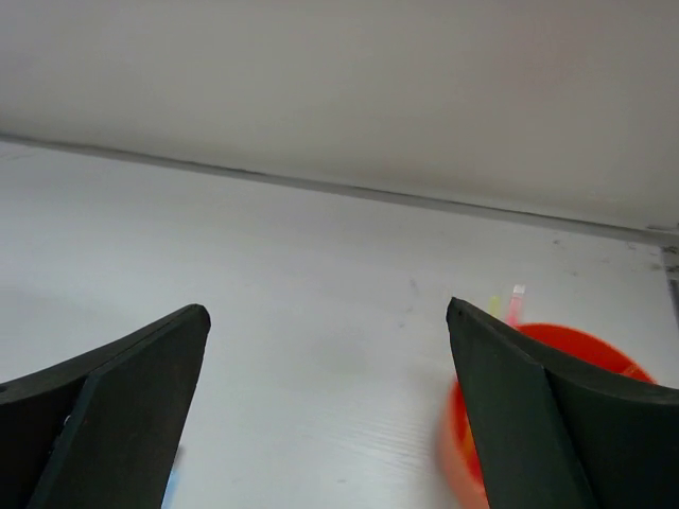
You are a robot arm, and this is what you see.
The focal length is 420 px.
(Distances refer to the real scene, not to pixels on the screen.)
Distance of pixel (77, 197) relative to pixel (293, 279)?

That's roughly 349 mm.

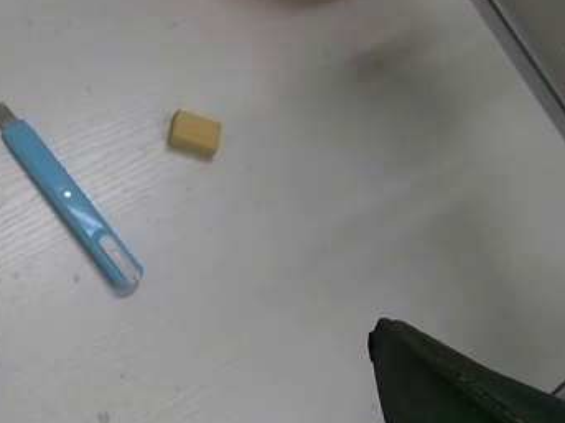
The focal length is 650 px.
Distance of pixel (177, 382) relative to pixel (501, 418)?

That's roughly 308 mm.

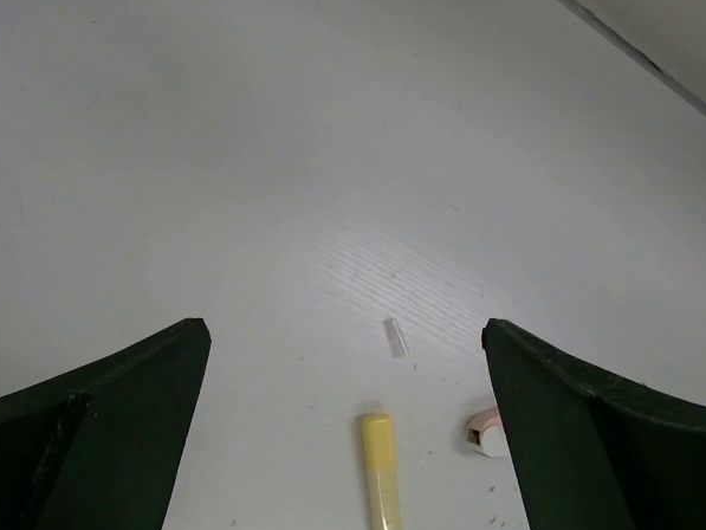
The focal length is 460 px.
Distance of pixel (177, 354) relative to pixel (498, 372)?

That's roughly 93 mm.

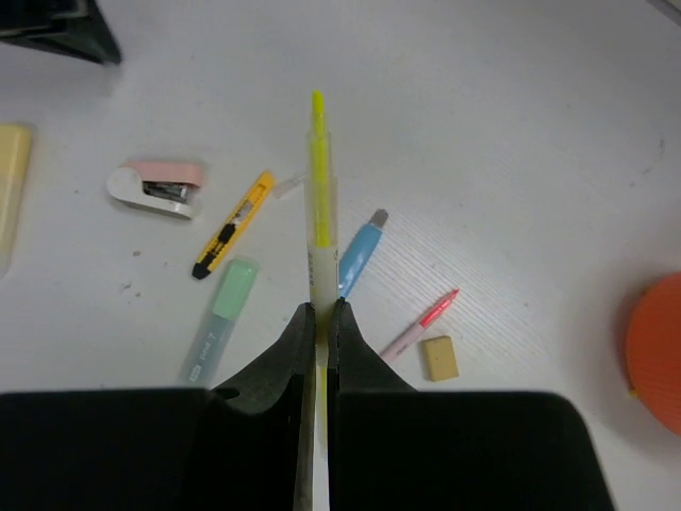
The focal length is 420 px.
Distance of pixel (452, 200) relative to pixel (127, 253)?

That's roughly 272 mm.

